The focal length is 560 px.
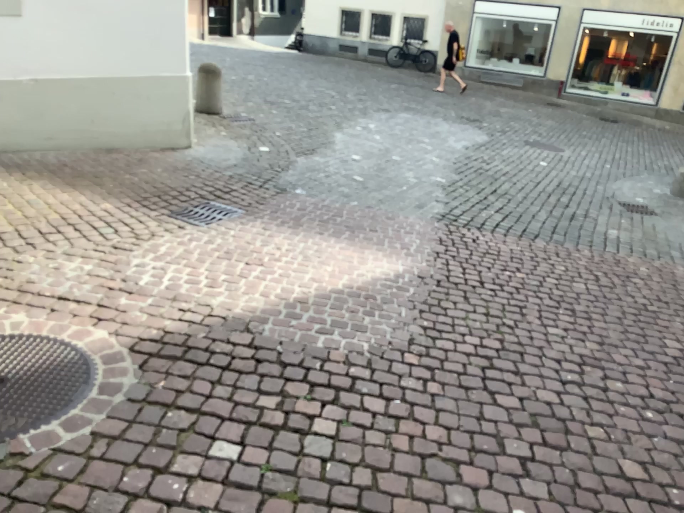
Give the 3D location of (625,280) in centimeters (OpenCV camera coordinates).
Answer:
(219, 18, 424)

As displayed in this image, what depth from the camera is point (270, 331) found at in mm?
2793

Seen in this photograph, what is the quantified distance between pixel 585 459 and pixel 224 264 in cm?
225

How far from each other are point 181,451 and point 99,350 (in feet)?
2.49

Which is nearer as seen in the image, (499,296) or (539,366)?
(539,366)

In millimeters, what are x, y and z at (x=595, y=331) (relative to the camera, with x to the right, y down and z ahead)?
(1542, 443, 3322)

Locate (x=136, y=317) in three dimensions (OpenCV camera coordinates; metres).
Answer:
(-0.98, 0.30, 2.73)

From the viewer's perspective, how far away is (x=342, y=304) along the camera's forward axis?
3.20 meters

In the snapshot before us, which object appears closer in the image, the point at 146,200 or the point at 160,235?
the point at 160,235

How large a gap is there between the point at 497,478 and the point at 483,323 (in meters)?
1.31

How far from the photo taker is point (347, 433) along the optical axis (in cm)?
214

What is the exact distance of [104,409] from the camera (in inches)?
81.9

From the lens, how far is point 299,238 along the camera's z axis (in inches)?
163

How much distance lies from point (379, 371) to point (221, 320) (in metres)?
0.84

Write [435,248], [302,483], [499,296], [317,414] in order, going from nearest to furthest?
[302,483], [317,414], [499,296], [435,248]

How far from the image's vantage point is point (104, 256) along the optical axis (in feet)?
11.0

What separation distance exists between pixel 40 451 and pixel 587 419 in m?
2.16

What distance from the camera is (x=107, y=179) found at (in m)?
4.86

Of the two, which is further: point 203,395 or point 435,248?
point 435,248

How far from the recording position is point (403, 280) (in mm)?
3676

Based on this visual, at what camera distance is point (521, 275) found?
4059mm

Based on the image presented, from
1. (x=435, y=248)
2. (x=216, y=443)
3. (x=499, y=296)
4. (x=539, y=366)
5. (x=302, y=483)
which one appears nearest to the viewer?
(x=302, y=483)

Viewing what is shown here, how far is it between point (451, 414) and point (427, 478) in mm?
426
